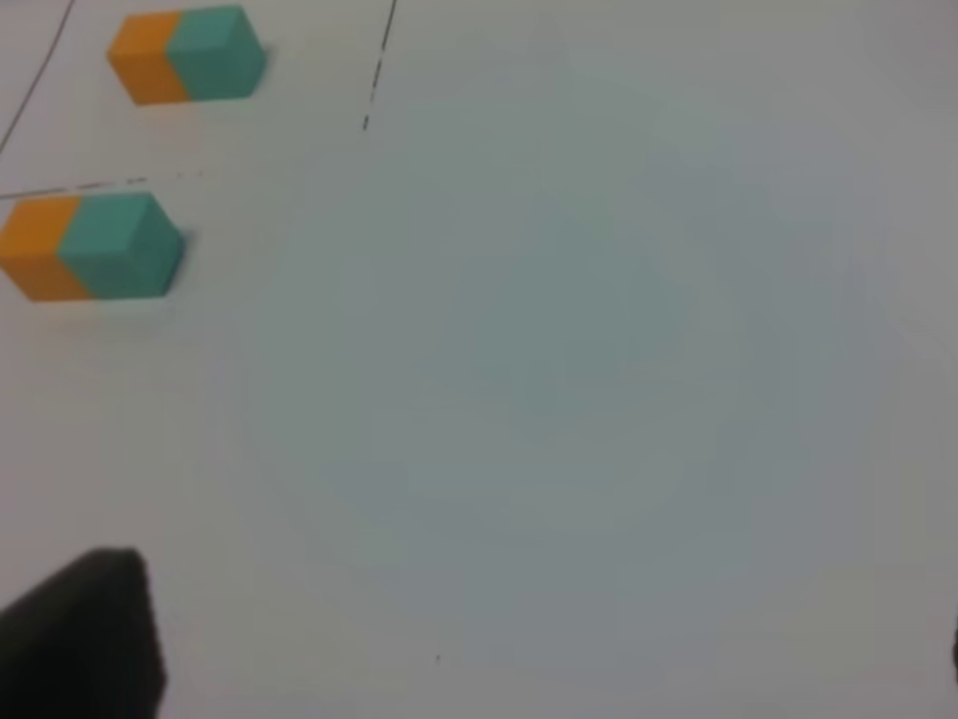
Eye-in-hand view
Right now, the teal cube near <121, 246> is 41.0 centimetres from the gripper tips.
